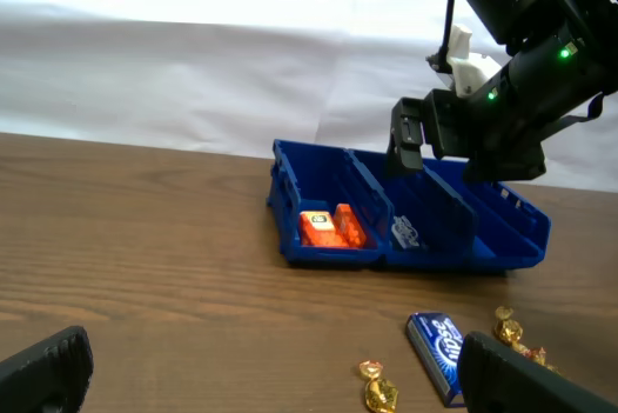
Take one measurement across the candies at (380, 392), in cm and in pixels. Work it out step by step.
Real size ≈ 2.4 cm
Endpoints: (364, 396), (396, 389)
Apparent size = √((396 - 364)² + (396 - 389)²) = 33 px
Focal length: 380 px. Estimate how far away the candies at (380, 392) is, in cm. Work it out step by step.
Distance from the camera = focal length × real size / apparent size = 380 × 2.4 / 33 = 27.6 cm
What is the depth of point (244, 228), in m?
0.449
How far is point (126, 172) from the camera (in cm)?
51.5
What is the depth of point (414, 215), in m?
0.496
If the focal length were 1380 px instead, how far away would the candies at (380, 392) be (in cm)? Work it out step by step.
Distance from the camera = focal length × real size / apparent size = 1380 × 2.4 / 33 = 100.4 cm
